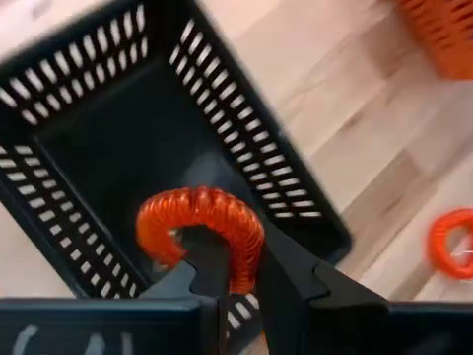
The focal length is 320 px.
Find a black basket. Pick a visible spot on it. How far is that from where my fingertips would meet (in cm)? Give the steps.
Where the fingertips would meet: at (245, 236), depth ≈ 11.0 cm
Black basket: at (118, 116), depth ≈ 18.2 cm
Forward = object depth − fingertip depth = 18.2 − 11.0 = 7.2 cm
Right of the fingertips ≈ -6.6 cm
Down from the fingertips ≈ -5.6 cm
Distance = √(forward² + right² + down²) = √(7.2² + (-6.6)² + (-5.6)²) = 11.3 cm
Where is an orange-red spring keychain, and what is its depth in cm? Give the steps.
Position in the image: (464, 217)
Opposite edges: (458, 209), (458, 278)
Size in the image = 278 − 209 = 69 px
True size ≈ 5.1 cm
Depth = focal length × true size ÷ size in the image = 320 × 5.1 ÷ 69 = 23.7 cm
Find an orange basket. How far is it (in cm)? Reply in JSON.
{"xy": [471, 31], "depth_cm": 20.0}
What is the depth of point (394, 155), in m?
0.230
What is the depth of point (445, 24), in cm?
21.0
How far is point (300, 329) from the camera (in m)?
0.063
